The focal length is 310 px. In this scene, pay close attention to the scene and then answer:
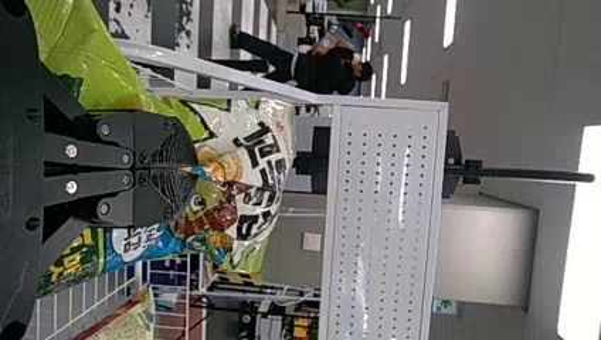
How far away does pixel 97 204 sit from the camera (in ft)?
0.412

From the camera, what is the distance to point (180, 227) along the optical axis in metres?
0.280

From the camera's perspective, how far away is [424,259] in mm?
535
